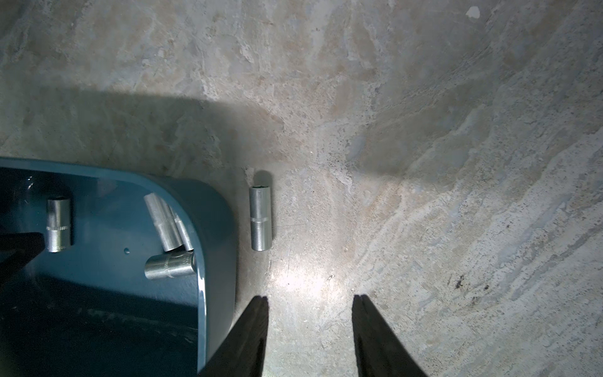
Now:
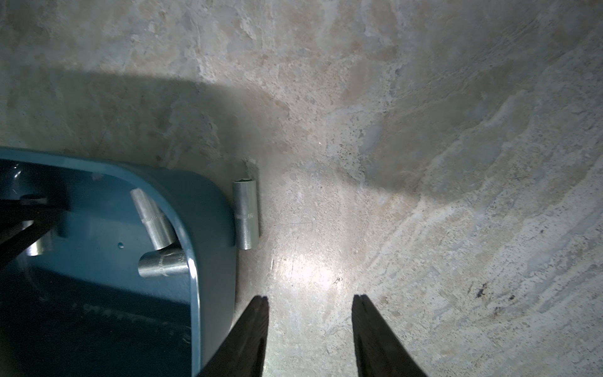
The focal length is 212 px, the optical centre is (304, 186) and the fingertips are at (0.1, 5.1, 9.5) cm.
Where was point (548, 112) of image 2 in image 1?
[505, 123]
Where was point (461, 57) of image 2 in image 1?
[430, 77]
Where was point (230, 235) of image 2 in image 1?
[232, 237]
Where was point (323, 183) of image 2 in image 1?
[315, 188]
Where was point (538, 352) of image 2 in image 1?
[513, 338]
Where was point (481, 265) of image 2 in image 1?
[458, 259]
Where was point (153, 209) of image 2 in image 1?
[165, 212]
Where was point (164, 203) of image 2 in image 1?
[177, 207]
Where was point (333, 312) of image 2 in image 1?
[327, 307]
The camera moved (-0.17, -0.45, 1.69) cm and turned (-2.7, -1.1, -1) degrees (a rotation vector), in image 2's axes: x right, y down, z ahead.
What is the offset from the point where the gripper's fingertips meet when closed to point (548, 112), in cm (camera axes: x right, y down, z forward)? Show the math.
Match in image 1: (505, 123)
Lens distortion: small
Without the rotation = (505, 123) rotated by (2.7, 1.1, 1) degrees = (517, 114)
Disparity in x = 517 - 548 = -31 px
Pixels from centre = 517 - 304 = 213 px
Depth = (focal length * move right - pixels from centre * move ahead) / disparity = (212 * (-0.17) - 213 * 1.69) / (-31) = (-36.04 - 359.97) / (-31) = -396.01 / (-31) = 12.8 cm
Right of the camera ~ 14.8 cm
Down from the camera ~ -4.2 cm
From the fingertips = (right, down, depth) - fingertips = (14.8, -4.2, 12.8) - (0.1, 5.1, 9.5) = (14.7, -9.3, 3.3) cm
Between the fingers? no
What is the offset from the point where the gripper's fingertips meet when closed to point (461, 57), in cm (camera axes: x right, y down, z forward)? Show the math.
Match in image 1: (430, 77)
Lens distortion: small
Without the rotation = (430, 77) rotated by (2.7, 1.1, 1) degrees = (441, 65)
Disparity in x = 441 - 461 = -20 px
Pixels from centre = 441 - 304 = 137 px
Depth = (focal length * move right - pixels from centre * move ahead) / disparity = (212 * (-0.17) - 137 * 1.69) / (-20) = (-36.04 - 231.53) / (-20) = -267.57 / (-20) = 13.4 cm
Right of the camera ~ 10.0 cm
Down from the camera ~ -7.6 cm
From the fingertips = (right, down, depth) - fingertips = (10.0, -7.6, 13.4) - (0.1, 5.1, 9.5) = (9.9, -12.7, 3.9) cm
Between the fingers? no
